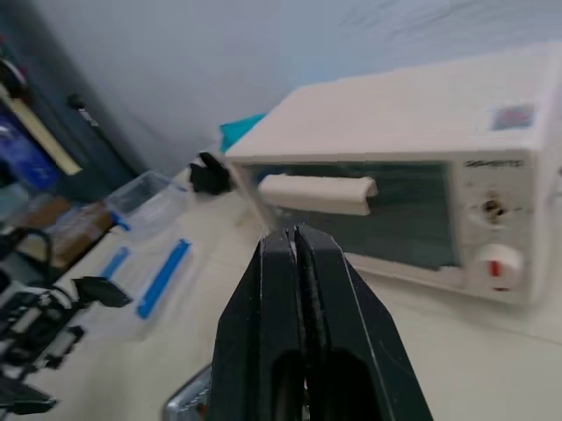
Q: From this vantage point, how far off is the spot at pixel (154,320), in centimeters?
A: I'd estimate 53.2 cm.
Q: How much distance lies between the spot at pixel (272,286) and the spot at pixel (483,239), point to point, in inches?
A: Approximately 11.3 in.
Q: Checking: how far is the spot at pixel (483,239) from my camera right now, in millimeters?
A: 294 mm or so.
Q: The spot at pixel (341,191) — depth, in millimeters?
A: I'd say 316 mm.
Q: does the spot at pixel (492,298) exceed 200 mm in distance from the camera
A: Yes.
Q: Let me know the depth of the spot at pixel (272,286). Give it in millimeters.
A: I'd estimate 69 mm.
